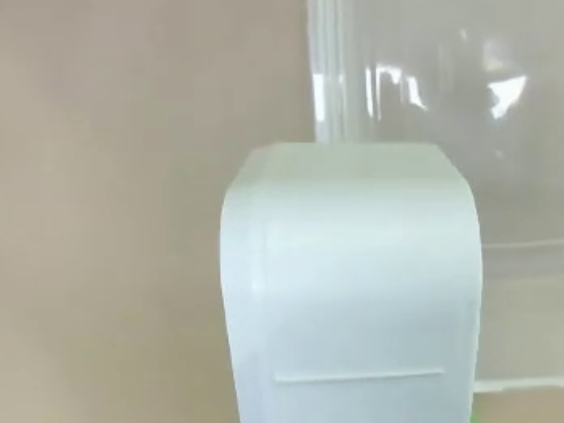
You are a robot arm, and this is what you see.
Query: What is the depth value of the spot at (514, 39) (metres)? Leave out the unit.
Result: 0.339
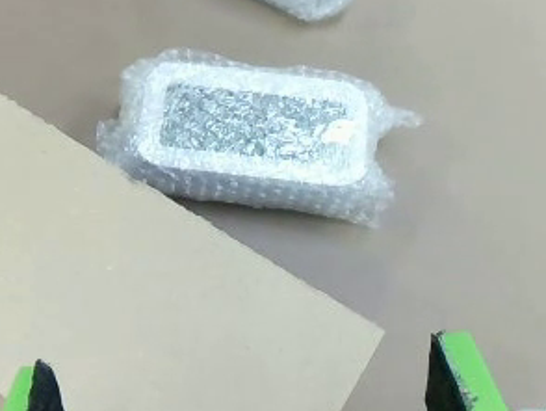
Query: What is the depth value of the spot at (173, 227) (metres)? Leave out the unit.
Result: 0.339
